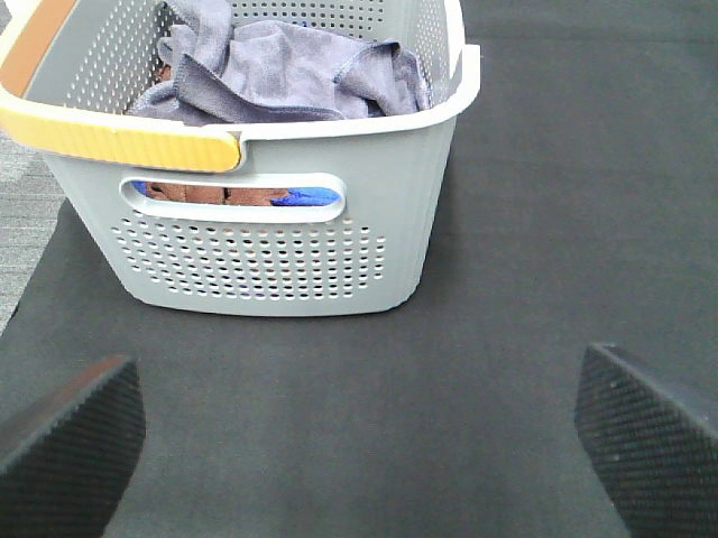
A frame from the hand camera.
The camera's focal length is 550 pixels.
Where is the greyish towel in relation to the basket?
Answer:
inside the basket
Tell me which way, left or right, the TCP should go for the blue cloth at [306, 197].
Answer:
Left.
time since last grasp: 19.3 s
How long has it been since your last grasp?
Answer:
19.3 s
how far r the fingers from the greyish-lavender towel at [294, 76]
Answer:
42.3 cm.
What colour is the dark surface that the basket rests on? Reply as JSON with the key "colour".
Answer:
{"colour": "dark grey"}
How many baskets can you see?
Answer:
one
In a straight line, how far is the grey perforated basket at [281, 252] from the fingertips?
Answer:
22.8 cm.
